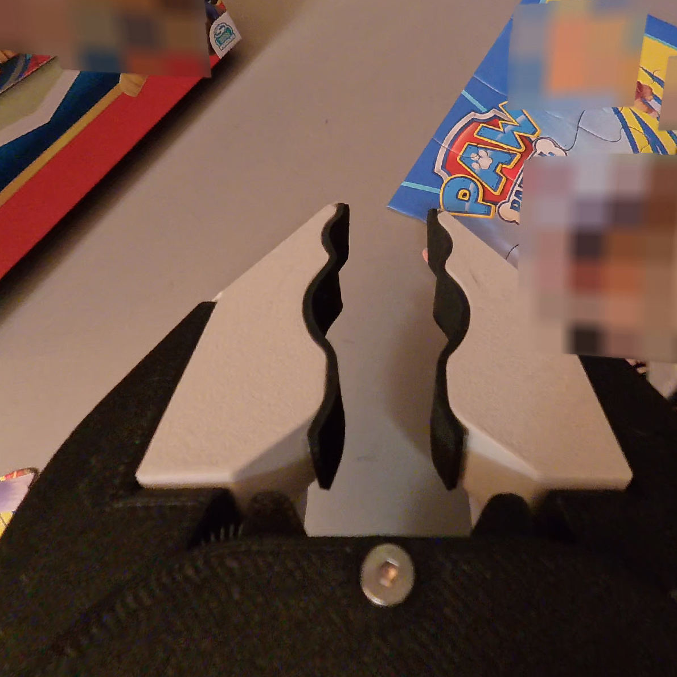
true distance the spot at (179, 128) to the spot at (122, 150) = 3.0 centimetres
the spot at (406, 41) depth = 21.1 centimetres
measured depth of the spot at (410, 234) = 19.5 centimetres
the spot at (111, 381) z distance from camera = 19.4 centimetres
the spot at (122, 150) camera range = 19.5 centimetres
